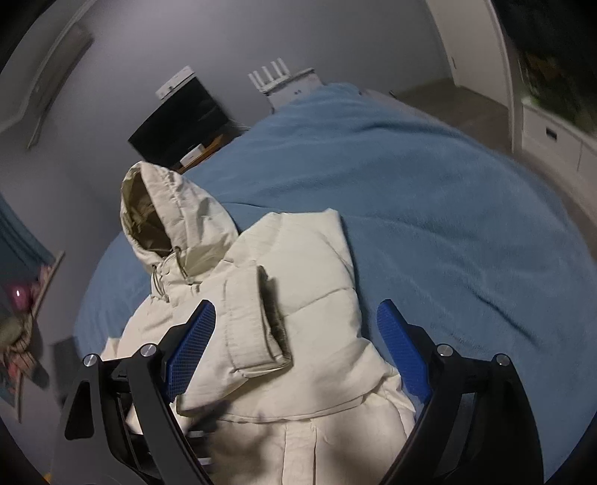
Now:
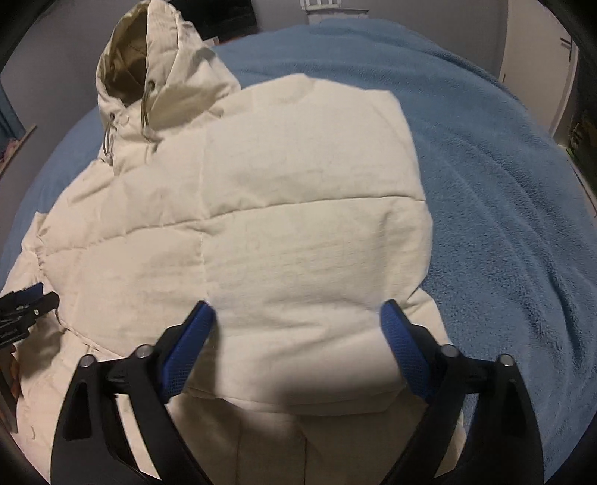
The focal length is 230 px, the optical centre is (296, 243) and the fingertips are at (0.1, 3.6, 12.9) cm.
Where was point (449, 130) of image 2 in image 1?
[377, 216]
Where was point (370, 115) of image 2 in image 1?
[318, 240]
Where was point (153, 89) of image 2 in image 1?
[181, 251]
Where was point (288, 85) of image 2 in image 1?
[266, 228]
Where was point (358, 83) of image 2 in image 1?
[312, 200]
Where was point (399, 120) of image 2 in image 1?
[336, 235]
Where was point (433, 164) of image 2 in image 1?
[365, 254]
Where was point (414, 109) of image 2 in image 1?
[352, 206]
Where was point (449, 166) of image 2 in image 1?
[377, 249]
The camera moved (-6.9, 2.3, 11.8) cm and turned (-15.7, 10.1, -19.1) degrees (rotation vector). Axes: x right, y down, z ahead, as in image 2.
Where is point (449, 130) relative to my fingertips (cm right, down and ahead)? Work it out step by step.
Same point in image 1: (377, 216)
Lens distortion: too large to triangulate
Estimated depth: about 15.7 cm
Right of the camera: about 13.9 cm
Down from the camera: about -10.3 cm
From the fingertips = (right, down, depth) - fingertips = (13.9, -10.3, 15.7) - (0.1, 3.6, 12.9) = (13.8, -13.9, 2.8) cm
Between the fingers? no
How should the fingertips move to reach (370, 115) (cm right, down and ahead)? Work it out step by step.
Same point in image 1: (318, 240)
Lens distortion: too large to triangulate
Estimated depth: about 15.7 cm
Right of the camera: about 5.9 cm
Down from the camera: about -10.3 cm
From the fingertips = (right, down, depth) - fingertips = (5.9, -10.3, 15.7) - (0.1, 3.6, 12.9) = (5.8, -13.9, 2.8) cm
Between the fingers? no
